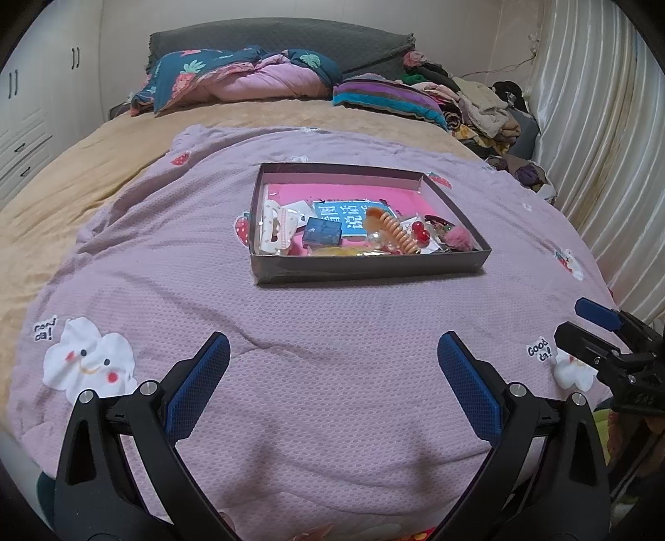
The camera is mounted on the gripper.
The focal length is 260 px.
- Need depth of the lilac quilt located at <316, 333> from the camera. I need it in m.
- I'd say 0.223 meters.
- Is the point at <498, 297> nearer the camera than the point at <149, 281>, or is it the reverse?
- The point at <149, 281> is nearer.
- Camera-to-jewelry box located at <370, 269> range? I need it in m.
- Close to 0.269 meters.
- The point at <415, 64> or the point at <265, 175>, which one's closer?
- The point at <265, 175> is closer.
- Where along the depth axis is the point at <244, 309>, counting from the camera? I need it in m.
- Roughly 0.229 meters.
- Give an estimate of the distance between the jewelry box located at <370, 269> and the point at <415, 64>. I need it in m.
- ~2.069 meters
